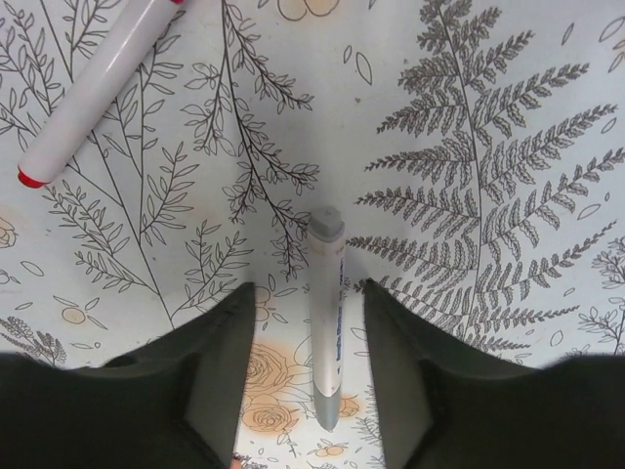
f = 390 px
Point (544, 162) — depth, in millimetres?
Around 126 millimetres.
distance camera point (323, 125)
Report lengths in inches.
Around 4.6 inches.
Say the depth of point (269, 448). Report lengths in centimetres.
Estimated at 22.0 centimetres.
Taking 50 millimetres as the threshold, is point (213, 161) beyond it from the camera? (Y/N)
Y
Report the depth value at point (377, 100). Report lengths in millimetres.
Maybe 112 millimetres.
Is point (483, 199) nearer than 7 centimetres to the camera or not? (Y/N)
N
